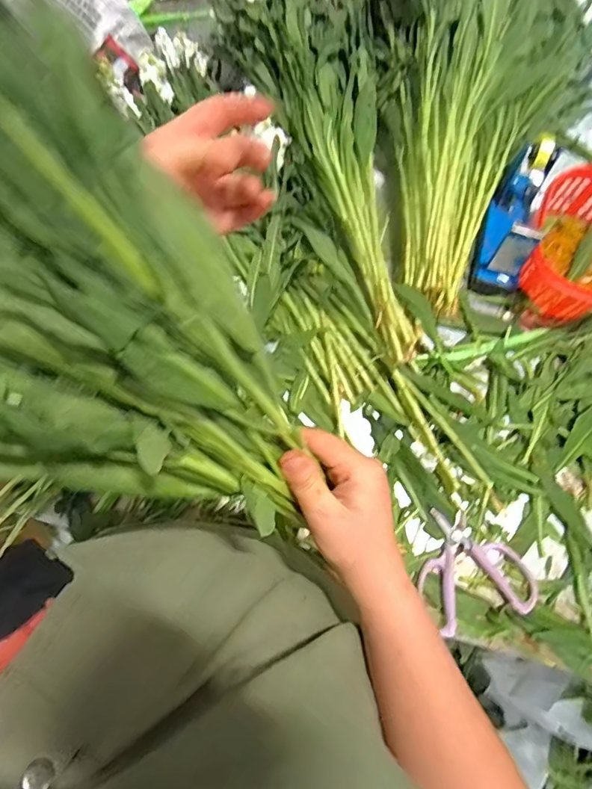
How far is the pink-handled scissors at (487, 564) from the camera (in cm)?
57.1
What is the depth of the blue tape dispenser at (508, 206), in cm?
65.5
